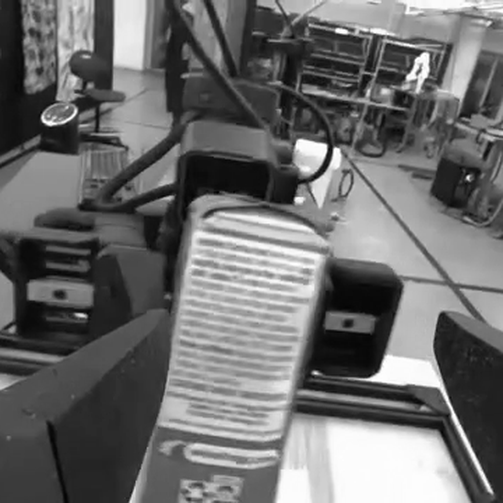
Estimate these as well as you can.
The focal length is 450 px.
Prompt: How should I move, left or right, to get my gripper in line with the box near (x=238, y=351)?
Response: left

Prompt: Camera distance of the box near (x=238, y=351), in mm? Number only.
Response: 128

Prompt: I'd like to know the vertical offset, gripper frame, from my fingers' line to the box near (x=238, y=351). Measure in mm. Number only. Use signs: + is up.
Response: -15

